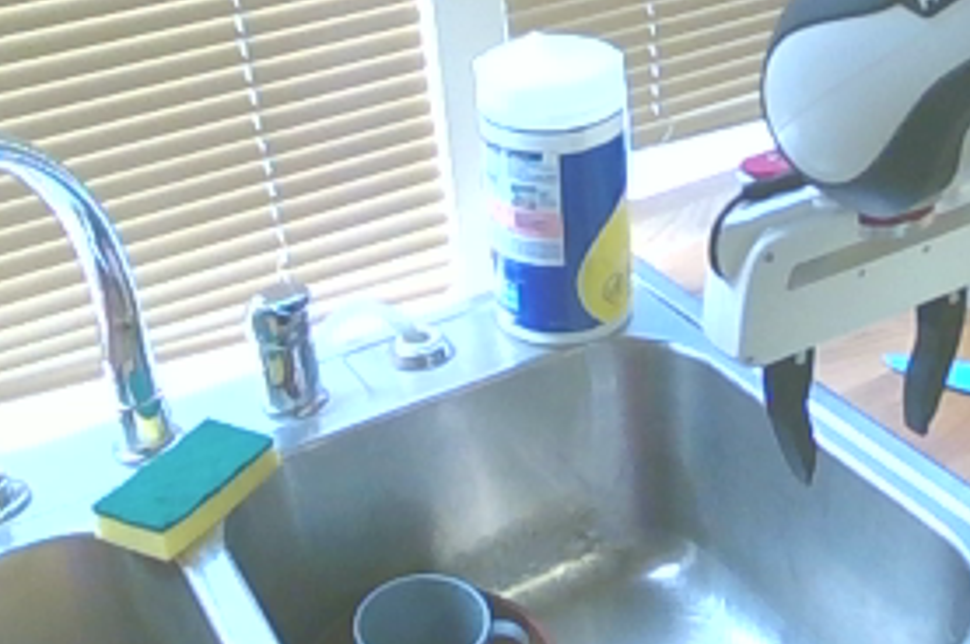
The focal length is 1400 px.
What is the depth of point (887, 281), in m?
0.73
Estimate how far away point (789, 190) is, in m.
0.69
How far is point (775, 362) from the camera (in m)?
0.74
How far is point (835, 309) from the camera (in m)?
0.72
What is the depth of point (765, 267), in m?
0.68
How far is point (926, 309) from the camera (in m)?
0.78
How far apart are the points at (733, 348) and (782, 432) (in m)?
0.10
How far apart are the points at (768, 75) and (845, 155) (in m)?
0.05
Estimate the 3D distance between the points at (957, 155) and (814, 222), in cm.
15.8
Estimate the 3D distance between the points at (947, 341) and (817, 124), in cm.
28.6
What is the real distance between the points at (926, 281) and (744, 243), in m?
0.13
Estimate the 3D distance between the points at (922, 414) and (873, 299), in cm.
11.4
